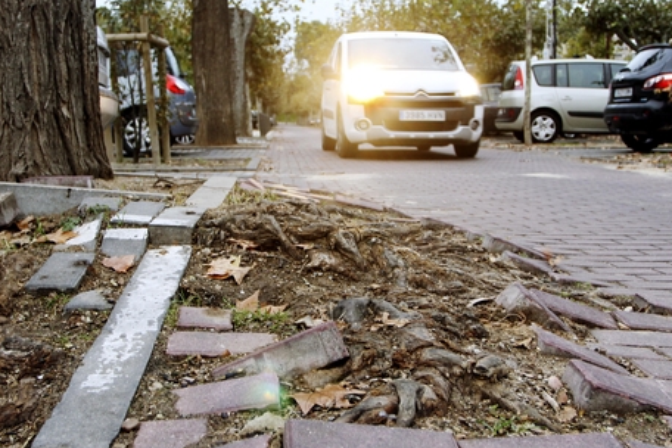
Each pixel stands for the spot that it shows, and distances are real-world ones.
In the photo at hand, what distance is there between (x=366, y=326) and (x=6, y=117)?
2.40 meters

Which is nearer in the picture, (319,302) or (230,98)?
(319,302)

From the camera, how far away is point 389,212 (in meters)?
4.98

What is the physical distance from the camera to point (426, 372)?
2195mm

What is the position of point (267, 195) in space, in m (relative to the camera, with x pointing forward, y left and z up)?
(4.75, 0.39, 0.16)

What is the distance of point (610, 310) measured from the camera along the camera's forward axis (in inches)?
128

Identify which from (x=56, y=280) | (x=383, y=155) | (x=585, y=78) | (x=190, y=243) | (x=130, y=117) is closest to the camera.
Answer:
(x=56, y=280)

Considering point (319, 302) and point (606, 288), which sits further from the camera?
point (606, 288)

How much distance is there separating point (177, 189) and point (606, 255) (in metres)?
2.50

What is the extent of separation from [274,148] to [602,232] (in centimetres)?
1140

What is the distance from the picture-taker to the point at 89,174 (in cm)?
459

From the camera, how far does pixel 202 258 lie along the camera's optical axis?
331 cm

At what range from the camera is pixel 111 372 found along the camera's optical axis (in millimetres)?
2227

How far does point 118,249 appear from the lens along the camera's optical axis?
3274 millimetres

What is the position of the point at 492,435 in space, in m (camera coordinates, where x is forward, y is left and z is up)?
(1.96, -0.37, -0.50)

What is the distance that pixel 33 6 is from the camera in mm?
4092

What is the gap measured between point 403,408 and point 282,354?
0.45 m

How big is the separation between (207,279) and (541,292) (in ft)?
4.13

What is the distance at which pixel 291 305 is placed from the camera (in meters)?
2.87

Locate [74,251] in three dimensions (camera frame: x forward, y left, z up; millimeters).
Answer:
(3212, 1013, -106)

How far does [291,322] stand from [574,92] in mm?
15974

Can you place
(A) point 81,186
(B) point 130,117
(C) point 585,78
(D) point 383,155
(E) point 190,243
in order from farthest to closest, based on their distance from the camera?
(C) point 585,78, (D) point 383,155, (B) point 130,117, (A) point 81,186, (E) point 190,243

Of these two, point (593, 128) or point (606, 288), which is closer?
point (606, 288)
